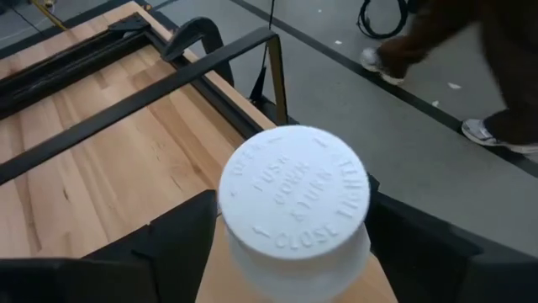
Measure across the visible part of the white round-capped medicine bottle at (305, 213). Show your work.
Real span ≈ 4.6 cm
Edges: (222, 215), (367, 213)
Span in the image = √((367 − 222)² + (215 − 213)²) = 145 px
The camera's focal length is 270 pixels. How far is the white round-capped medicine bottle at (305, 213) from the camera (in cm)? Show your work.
Distance from the camera = focal length × real span ÷ span in the image = 270 × 4.6 ÷ 145 = 8.6 cm
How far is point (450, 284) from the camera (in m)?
0.063
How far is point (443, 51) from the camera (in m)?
1.572
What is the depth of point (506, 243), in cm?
97.6
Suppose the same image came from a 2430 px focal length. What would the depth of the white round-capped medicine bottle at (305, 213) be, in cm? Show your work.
Distance from the camera = focal length × real span ÷ span in the image = 2430 × 4.6 ÷ 145 = 77.1 cm
